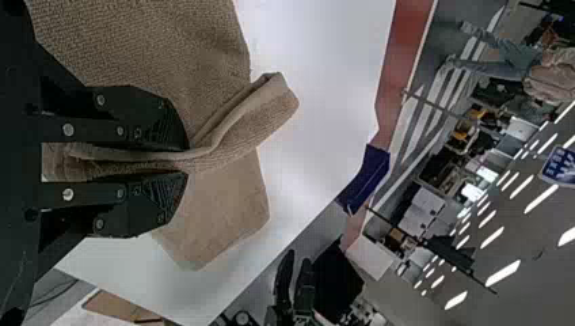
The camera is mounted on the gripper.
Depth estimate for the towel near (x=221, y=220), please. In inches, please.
approximately 17.5 inches

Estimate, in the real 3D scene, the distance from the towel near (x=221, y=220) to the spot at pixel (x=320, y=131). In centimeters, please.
approximately 24.5 centimeters

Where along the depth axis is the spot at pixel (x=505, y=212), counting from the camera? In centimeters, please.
approximately 672.9 centimeters

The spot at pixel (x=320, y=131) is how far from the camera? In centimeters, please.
approximately 55.4 centimeters

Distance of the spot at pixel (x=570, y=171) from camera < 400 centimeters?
yes

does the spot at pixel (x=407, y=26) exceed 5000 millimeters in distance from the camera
no

